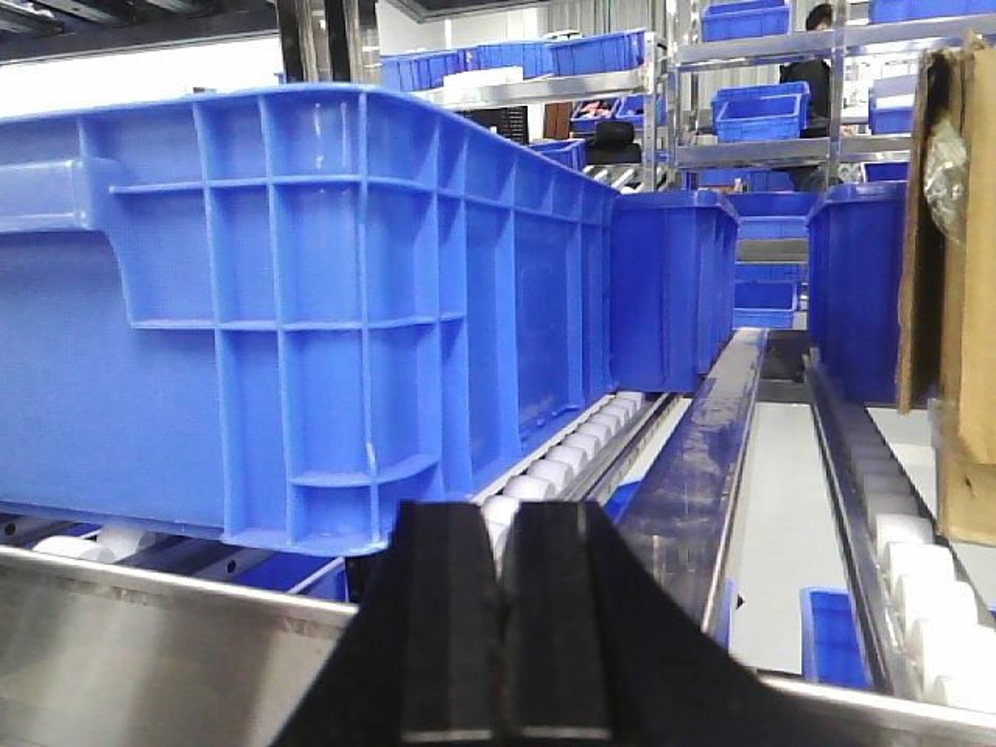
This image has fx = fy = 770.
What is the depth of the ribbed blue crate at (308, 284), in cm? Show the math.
Real size ≈ 16.2 cm
Edge pixels: (308, 86), (308, 553)
Size in pixels = 553 - 86 = 467 px
Distance from the camera = focal length × real size / size in pixels = 770 × 16.2 / 467 = 26.7 cm
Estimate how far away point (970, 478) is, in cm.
31.3
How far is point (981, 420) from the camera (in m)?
0.299
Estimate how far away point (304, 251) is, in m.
0.273
